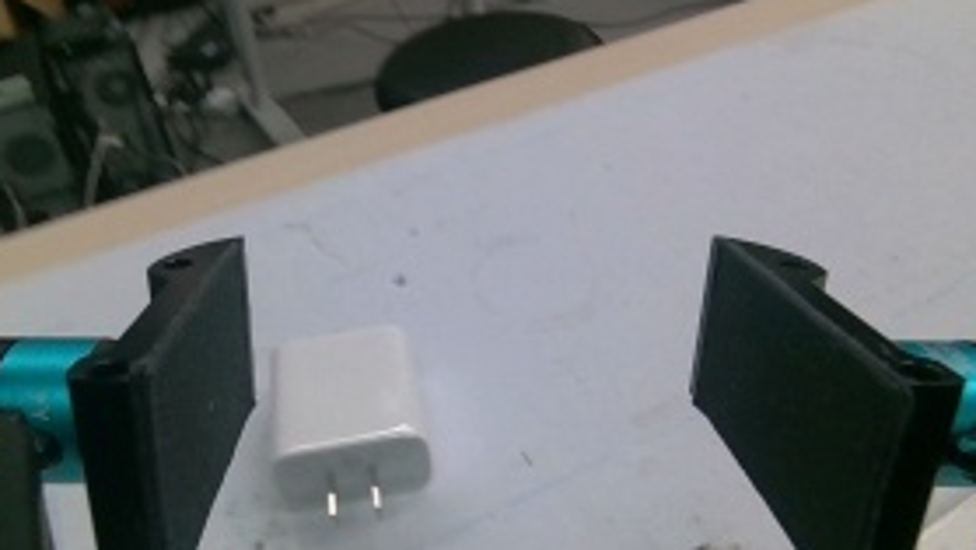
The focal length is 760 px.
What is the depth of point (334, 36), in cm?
229.7
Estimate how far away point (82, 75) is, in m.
1.483
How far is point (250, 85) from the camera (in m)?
1.796
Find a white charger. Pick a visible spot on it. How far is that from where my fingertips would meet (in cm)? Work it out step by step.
Where the fingertips would meet: at (474, 334), depth ≈ 11.4 cm
White charger: at (351, 408), depth ≈ 22.8 cm
Forward = object depth - fingertip depth = 22.8 - 11.4 = 11.4 cm
Right of the fingertips ≈ -2.7 cm
Down from the fingertips ≈ 3.0 cm
Distance = sqrt(forward^2 + right^2 + down^2) = sqrt(11.4^2 + (-2.7)^2 + 3.0^2) = 12.1 cm
